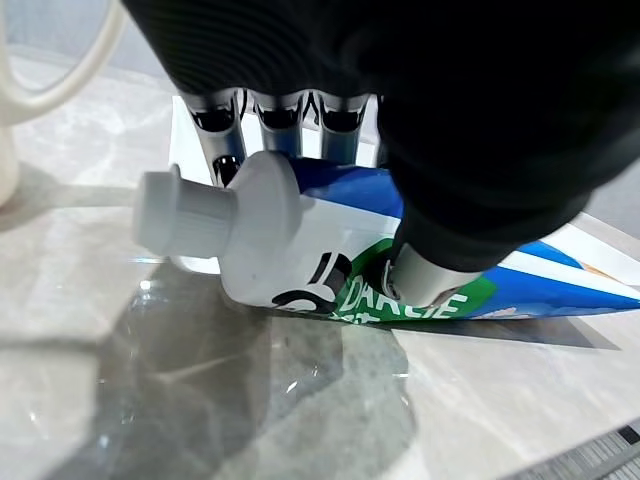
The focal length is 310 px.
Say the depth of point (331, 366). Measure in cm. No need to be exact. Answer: ~13 cm
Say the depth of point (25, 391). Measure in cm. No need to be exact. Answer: ~9 cm
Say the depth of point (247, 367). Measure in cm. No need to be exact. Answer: ~12 cm
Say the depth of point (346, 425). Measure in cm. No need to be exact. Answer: ~11 cm
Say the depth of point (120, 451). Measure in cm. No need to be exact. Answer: ~8 cm
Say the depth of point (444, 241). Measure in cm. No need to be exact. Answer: ~7 cm
